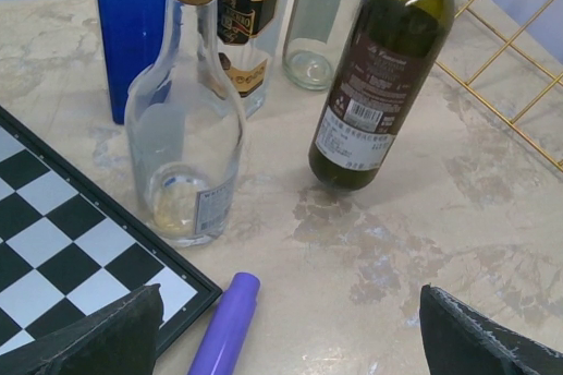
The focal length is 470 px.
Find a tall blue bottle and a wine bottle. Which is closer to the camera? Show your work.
Tall blue bottle: at (130, 15), depth ≈ 40.2 cm
Wine bottle: at (402, 26), depth ≈ 33.6 cm
Compare the depths: 33.6 < 40.2
Closer to the camera: wine bottle
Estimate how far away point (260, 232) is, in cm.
46.2
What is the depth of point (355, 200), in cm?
51.6
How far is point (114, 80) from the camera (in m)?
0.449
